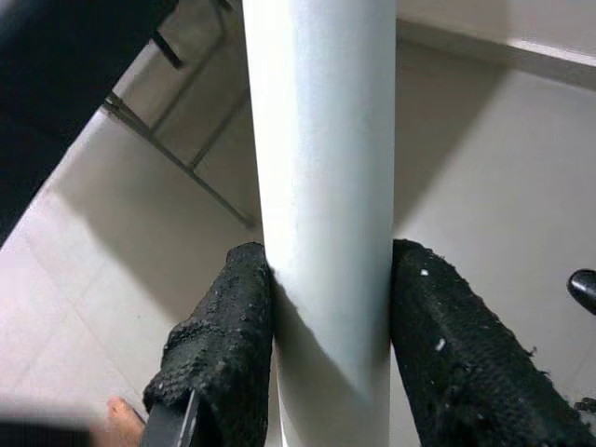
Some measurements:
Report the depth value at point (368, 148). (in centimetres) Approx. 7.2 centimetres.
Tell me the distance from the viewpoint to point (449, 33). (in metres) Approx. 0.962 metres.
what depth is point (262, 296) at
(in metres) Approx. 0.076 metres.
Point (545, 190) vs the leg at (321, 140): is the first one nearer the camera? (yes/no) No.
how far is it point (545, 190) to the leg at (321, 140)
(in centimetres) Approx. 95.8 centimetres.
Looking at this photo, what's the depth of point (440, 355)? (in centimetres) Approx. 6.2 centimetres.
